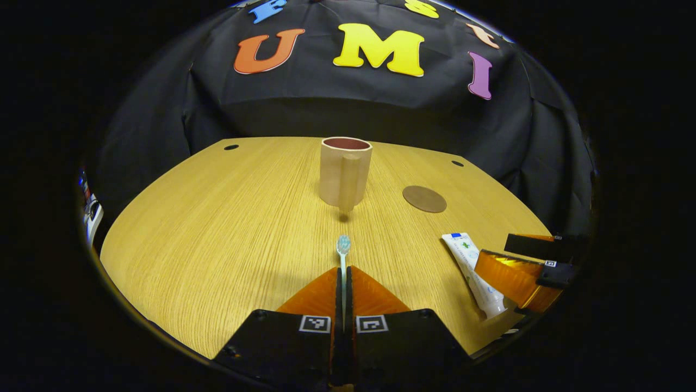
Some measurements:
camera-to-point (359,193) distance ... 10.2 inches
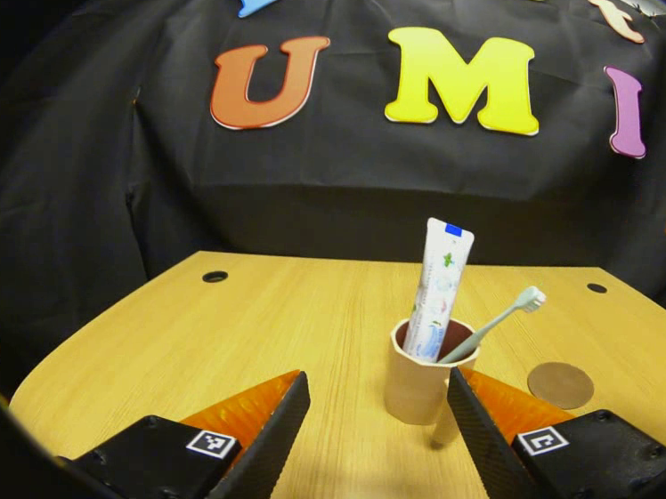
camera-to-point (150,309) distance ... 16.9 inches
